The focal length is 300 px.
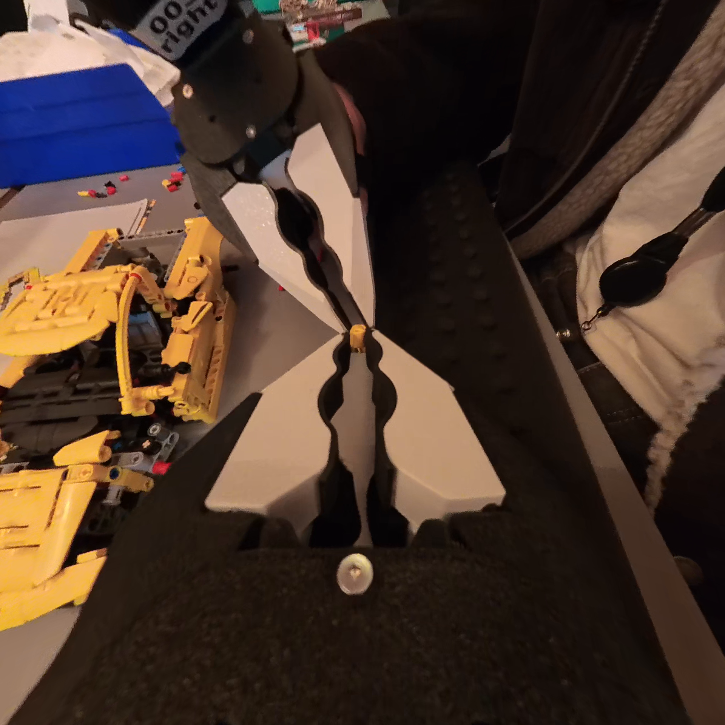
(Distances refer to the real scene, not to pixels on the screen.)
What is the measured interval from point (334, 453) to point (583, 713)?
5.5 cm

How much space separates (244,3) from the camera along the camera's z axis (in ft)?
3.77

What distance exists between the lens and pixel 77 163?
399 millimetres

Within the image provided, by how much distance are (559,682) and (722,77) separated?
0.835ft

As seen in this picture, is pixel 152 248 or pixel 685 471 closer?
pixel 685 471

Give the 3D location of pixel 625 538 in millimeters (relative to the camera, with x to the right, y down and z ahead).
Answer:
(122, 81, 141)

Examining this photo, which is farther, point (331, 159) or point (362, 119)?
point (362, 119)

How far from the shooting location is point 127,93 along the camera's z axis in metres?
0.34

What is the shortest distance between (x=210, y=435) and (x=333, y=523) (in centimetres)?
10.1

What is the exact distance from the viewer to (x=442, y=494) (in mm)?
66

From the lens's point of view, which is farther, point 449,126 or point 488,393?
point 449,126

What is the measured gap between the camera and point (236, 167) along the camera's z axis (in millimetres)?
160

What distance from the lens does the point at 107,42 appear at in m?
0.34

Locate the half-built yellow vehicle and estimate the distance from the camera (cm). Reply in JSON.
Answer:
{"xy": [118, 333], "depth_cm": 15.7}

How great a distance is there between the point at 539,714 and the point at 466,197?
0.29m

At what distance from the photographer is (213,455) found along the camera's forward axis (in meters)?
0.07

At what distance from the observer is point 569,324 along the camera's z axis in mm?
237

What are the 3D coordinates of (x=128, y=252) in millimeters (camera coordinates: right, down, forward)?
(-192, -91, 250)
